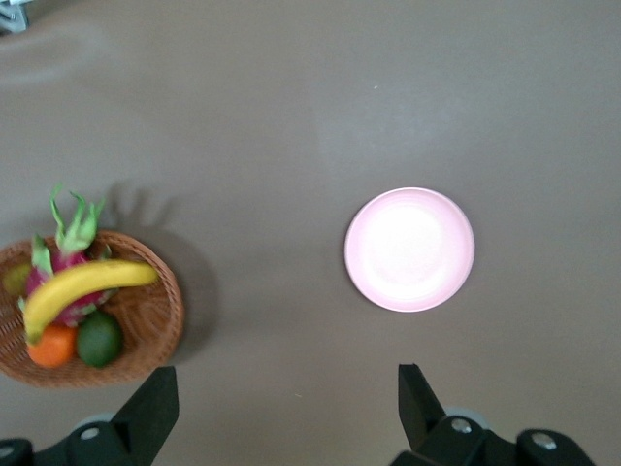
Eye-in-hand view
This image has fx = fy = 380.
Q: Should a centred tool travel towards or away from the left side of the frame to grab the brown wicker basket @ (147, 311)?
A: towards
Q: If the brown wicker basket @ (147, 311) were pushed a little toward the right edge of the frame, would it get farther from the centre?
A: no
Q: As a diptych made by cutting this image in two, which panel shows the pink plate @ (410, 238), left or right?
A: right
